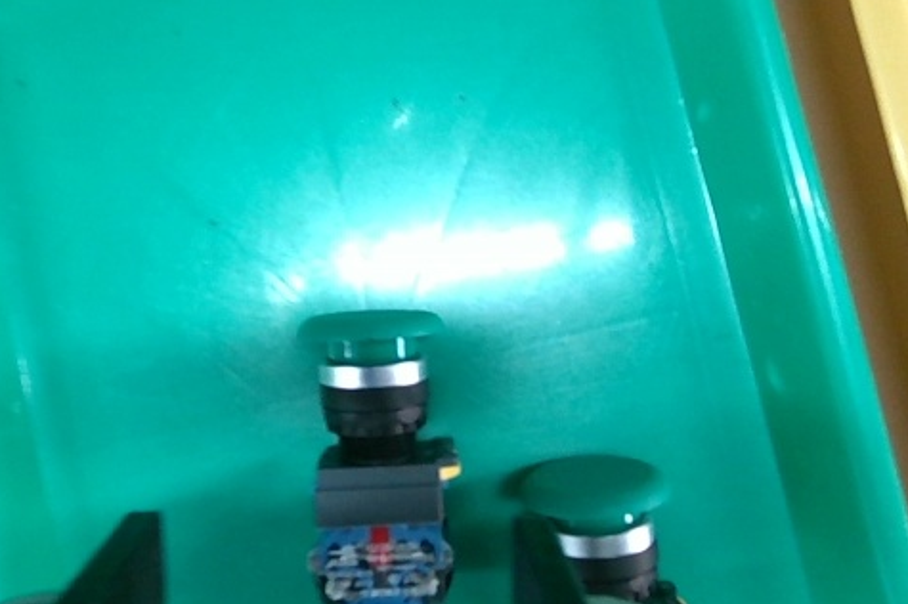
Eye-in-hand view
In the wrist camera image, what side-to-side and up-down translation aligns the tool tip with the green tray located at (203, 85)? 46 mm to the left; 111 mm up
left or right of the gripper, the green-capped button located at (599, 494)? right
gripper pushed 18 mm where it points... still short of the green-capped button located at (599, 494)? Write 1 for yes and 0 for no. 1
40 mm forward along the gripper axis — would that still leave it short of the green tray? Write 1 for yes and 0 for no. 1
